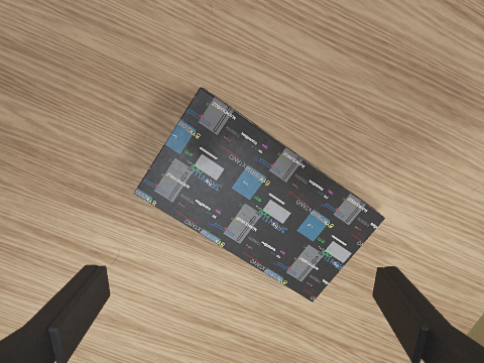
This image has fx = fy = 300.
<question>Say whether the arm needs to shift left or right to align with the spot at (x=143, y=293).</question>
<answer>left</answer>
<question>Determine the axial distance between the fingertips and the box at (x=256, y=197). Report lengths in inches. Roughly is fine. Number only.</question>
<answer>4</answer>
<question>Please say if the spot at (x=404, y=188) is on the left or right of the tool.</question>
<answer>right</answer>
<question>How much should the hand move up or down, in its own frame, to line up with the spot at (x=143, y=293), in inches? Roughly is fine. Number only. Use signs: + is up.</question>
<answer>-4</answer>
